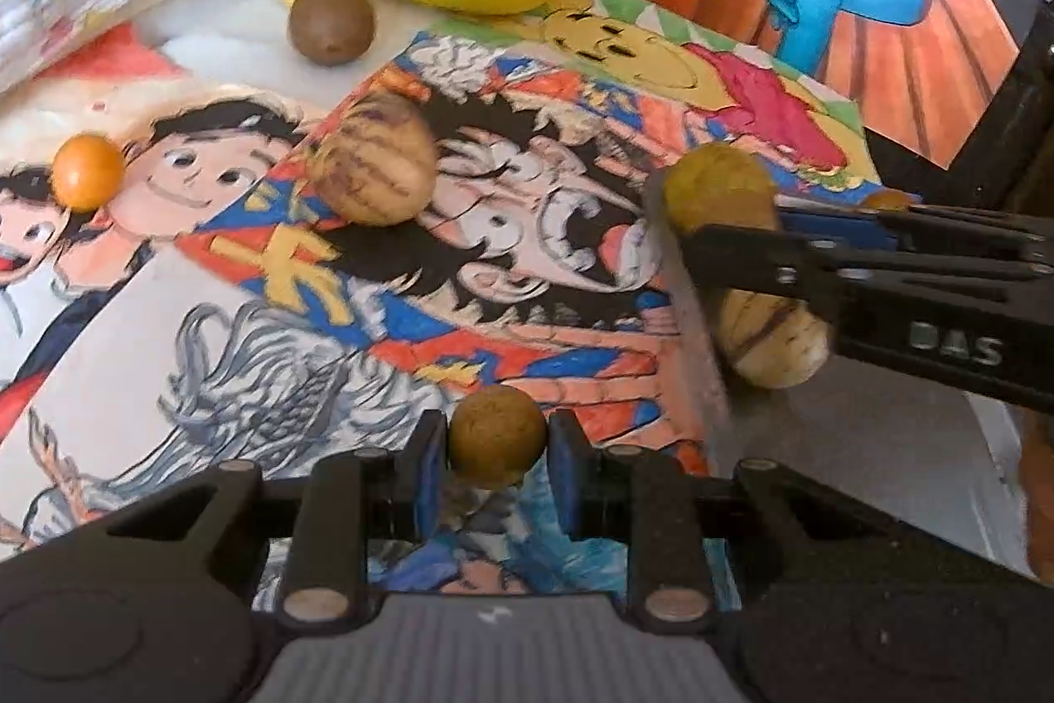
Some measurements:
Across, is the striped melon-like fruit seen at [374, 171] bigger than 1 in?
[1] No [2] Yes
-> 2
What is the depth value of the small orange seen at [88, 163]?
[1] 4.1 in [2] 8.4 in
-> 2
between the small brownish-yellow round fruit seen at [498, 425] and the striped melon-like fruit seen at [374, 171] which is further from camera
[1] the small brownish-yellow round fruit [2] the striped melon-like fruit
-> 2
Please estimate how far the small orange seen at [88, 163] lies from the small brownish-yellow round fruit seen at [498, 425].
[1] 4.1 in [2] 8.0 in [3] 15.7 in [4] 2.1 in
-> 2
